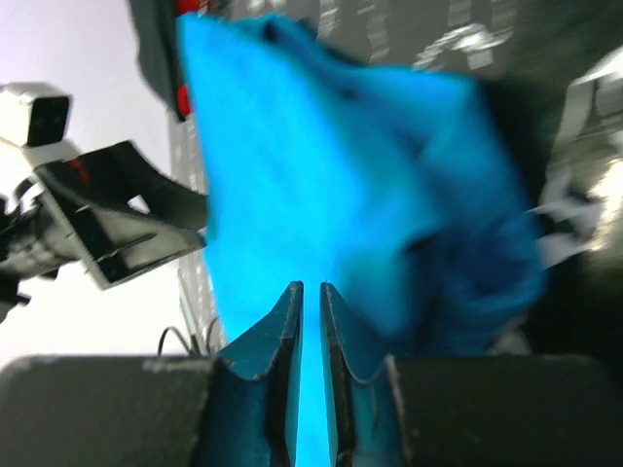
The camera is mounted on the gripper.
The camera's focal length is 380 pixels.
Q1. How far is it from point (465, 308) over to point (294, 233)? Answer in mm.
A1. 86 millimeters

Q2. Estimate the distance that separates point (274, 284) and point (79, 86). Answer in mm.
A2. 659 millimeters

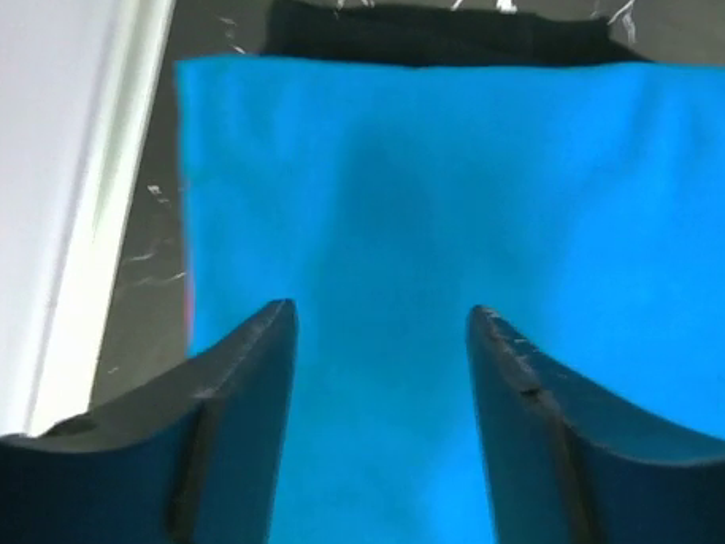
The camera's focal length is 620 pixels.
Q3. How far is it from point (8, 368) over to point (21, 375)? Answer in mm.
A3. 5 millimeters

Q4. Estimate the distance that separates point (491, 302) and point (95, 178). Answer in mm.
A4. 165 millimeters

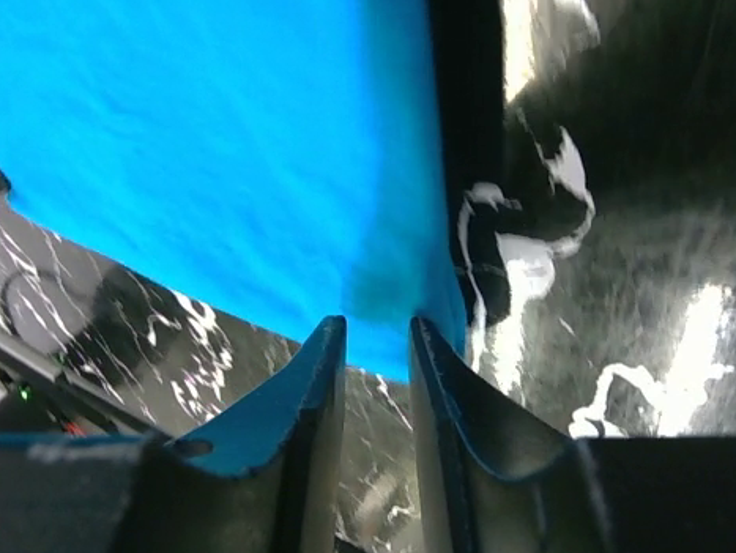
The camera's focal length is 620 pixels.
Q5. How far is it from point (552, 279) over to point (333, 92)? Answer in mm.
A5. 63 millimeters

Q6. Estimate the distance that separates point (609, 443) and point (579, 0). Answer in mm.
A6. 82 millimeters

